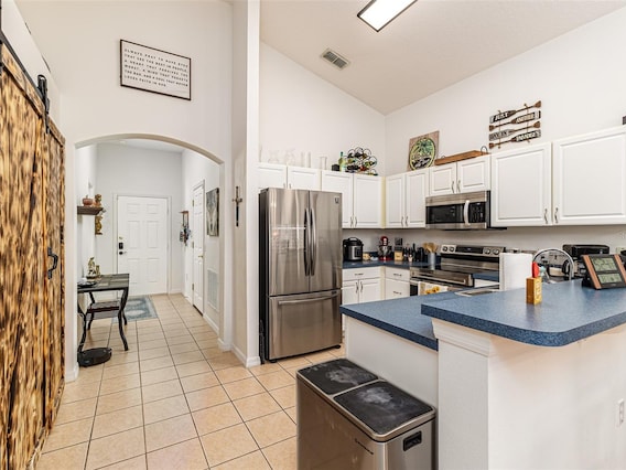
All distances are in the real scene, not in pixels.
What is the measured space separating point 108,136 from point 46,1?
47.0 inches

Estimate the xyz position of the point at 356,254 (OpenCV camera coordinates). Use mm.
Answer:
(592, 267, 4391)

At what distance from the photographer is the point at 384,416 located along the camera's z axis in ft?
3.83

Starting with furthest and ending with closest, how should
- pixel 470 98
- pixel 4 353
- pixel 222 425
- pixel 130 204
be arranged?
pixel 130 204 > pixel 470 98 > pixel 222 425 > pixel 4 353

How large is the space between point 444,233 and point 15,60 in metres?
4.28

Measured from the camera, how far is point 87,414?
236 cm

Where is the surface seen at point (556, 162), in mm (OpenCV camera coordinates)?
(2157, -643, 2884)

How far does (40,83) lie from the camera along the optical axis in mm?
1995

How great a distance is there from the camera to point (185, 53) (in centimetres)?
342

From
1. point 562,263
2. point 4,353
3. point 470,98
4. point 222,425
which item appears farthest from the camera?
point 470,98

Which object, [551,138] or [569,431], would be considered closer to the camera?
[569,431]

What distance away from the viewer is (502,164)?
3299 mm

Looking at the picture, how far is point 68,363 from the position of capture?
2844 mm

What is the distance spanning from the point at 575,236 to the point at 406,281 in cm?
167

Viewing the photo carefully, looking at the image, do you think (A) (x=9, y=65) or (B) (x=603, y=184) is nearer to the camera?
(A) (x=9, y=65)

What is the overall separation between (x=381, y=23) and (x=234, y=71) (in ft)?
5.44

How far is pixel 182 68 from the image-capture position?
3393mm

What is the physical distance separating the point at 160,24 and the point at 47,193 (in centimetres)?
230

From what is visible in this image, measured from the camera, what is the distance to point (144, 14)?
10.5ft

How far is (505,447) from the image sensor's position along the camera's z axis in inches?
41.3

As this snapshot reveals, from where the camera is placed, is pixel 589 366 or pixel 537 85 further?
pixel 537 85

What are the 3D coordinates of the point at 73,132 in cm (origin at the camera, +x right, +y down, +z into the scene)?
(-221, -94, 284)

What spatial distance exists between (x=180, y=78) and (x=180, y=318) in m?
3.52
